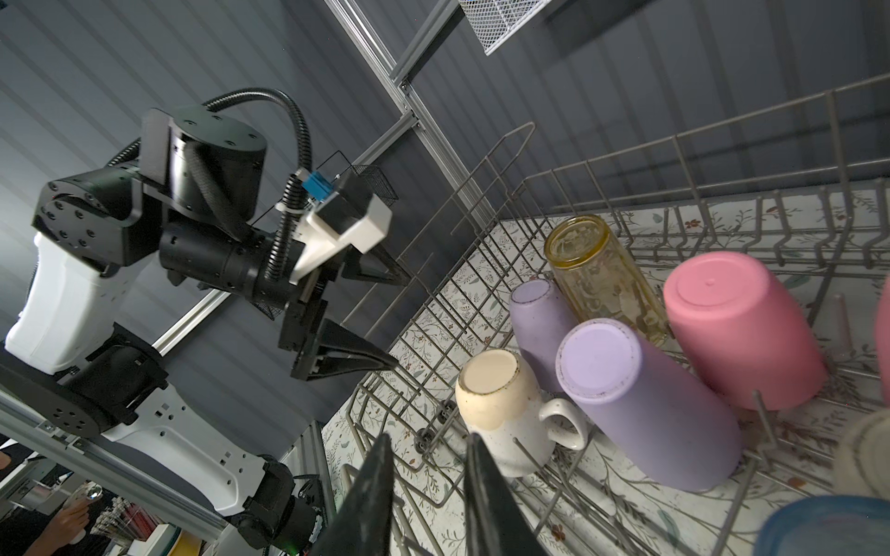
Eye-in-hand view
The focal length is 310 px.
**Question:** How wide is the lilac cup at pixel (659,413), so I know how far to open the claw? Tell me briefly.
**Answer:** Around 68 millimeters across.

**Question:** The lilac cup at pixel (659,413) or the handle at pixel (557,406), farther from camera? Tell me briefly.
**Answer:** Farther: the handle

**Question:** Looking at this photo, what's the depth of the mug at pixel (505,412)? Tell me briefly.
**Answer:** It's 296 millimeters away.

